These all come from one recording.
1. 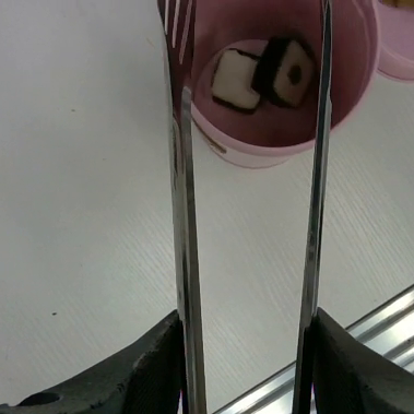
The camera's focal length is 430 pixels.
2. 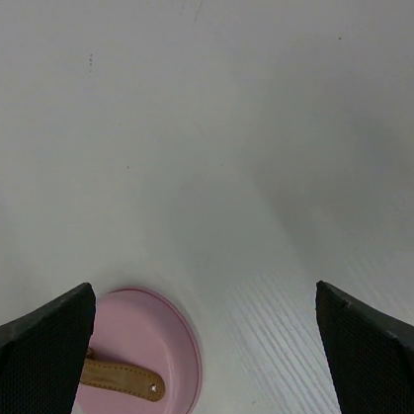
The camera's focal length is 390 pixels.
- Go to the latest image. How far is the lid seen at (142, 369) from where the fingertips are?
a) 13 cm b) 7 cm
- a) 13 cm
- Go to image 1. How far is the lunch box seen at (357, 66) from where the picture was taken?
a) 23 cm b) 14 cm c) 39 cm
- a) 23 cm
